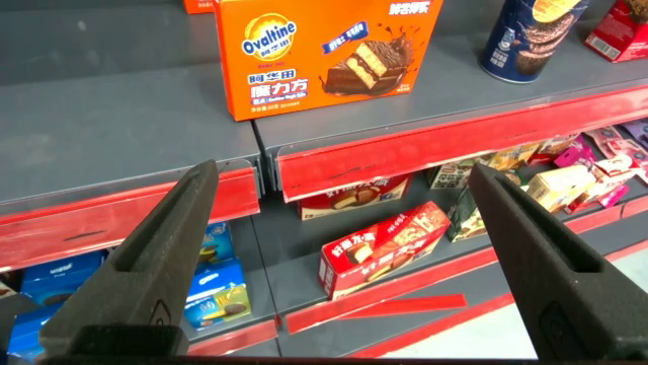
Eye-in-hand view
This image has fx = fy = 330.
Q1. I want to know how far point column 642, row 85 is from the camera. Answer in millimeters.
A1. 359 millimeters

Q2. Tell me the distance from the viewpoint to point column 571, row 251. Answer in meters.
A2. 0.082 meters

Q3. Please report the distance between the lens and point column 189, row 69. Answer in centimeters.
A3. 32.1 centimeters

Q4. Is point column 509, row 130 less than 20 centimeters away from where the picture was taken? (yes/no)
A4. no

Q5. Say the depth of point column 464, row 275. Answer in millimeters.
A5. 1019 millimeters

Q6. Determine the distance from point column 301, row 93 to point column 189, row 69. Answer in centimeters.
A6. 12.7 centimeters

